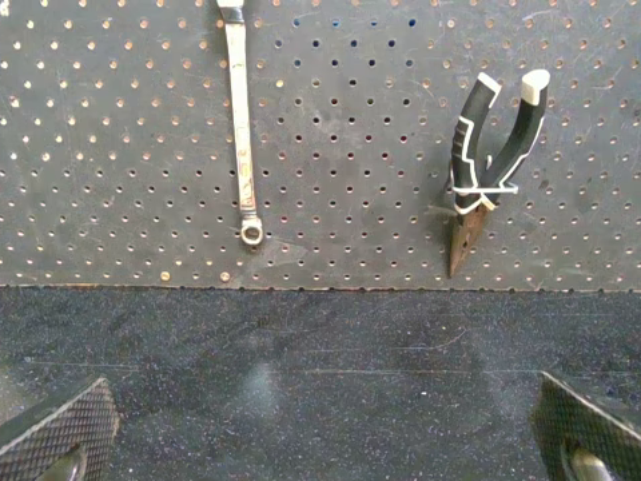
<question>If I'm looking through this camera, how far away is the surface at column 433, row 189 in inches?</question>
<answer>Close to 13.4 in.</answer>
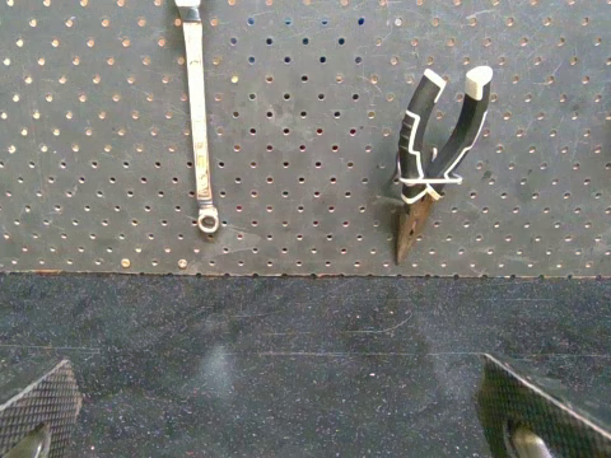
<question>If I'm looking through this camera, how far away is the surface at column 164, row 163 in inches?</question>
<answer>Close to 12.9 in.</answer>
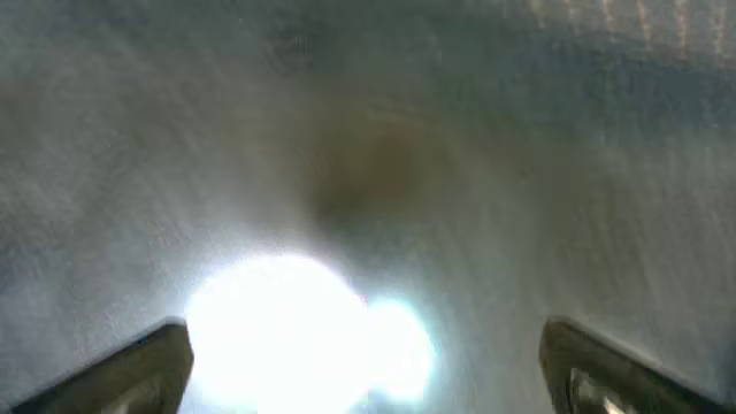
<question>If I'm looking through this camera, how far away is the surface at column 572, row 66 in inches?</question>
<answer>Close to 10.3 in.</answer>
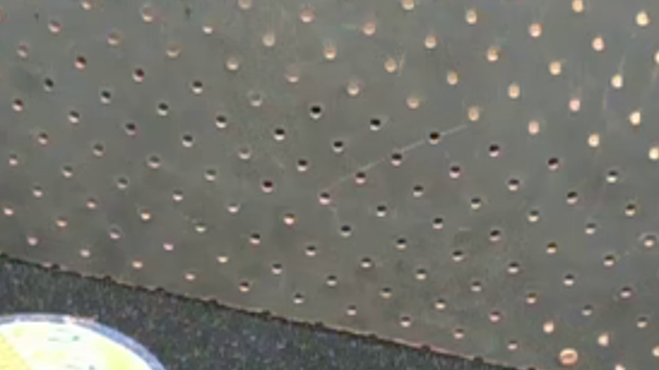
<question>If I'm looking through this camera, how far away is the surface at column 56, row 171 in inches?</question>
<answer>Close to 13.7 in.</answer>
